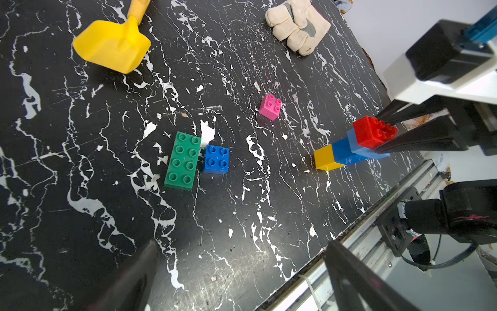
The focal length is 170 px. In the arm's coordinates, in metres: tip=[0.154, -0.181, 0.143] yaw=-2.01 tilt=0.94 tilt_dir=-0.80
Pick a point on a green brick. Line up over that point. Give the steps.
Green brick: at (182, 167)
Where the gripper would land: (194, 238)
Gap right in the picture ≈ -0.026 m
Gap up in the picture ≈ 0.073 m
Picture right, in the arm's axes = (cos(yaw), sin(yaw)) = (cos(-2.01), sin(-2.01)) = (-0.425, -0.905)
Picture up, in the arm's axes = (-sin(yaw), cos(yaw)) = (0.905, -0.425)
Move = gap right × picture right + gap up × picture up = -0.026 × (-0.425, -0.905) + 0.073 × (0.905, -0.425) = (0.077, -0.007) m
Goal = tip + move = (0.154, -0.181) + (0.077, -0.007) = (0.231, -0.188) m
Length of the move = √(0.077² + (-0.007)²) = 0.077 m
Lined up to begin with (within 0.02 m)? 0.077 ≥ 0.02, so no
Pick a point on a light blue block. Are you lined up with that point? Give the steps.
Light blue block: at (358, 149)
Where the gripper would land: (194, 238)
Gap right in the picture ≈ 0.175 m
Gap up in the picture ≈ 0.097 m
Picture right, in the arm's axes = (cos(yaw), sin(yaw)) = (cos(-2.01), sin(-2.01)) = (-0.425, -0.905)
Picture up, in the arm's axes = (-sin(yaw), cos(yaw)) = (0.905, -0.425)
Move = gap right × picture right + gap up × picture up = 0.175 × (-0.425, -0.905) + 0.097 × (0.905, -0.425) = (0.013, -0.200) m
Goal = tip + move = (0.154, -0.181) + (0.013, -0.200) = (0.167, -0.381) m
Length of the move = √(0.013² + (-0.200)²) = 0.200 m
Lined up (within 0.02 m)? 0.200 ≥ 0.02, so no
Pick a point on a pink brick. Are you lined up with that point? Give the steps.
Pink brick: at (270, 109)
Where the gripper would land: (194, 238)
Gap right in the picture ≈ 0.104 m
Gap up in the picture ≈ 0.187 m
Picture right, in the arm's axes = (cos(yaw), sin(yaw)) = (cos(-2.01), sin(-2.01)) = (-0.425, -0.905)
Picture up, in the arm's axes = (-sin(yaw), cos(yaw)) = (0.905, -0.425)
Move = gap right × picture right + gap up × picture up = 0.104 × (-0.425, -0.905) + 0.187 × (0.905, -0.425) = (0.125, -0.174) m
Goal = tip + move = (0.154, -0.181) + (0.125, -0.174) = (0.279, -0.355) m
Length of the move = √(0.125² + (-0.174)²) = 0.214 m
Lined up (within 0.02 m)? 0.214 ≥ 0.02, so no
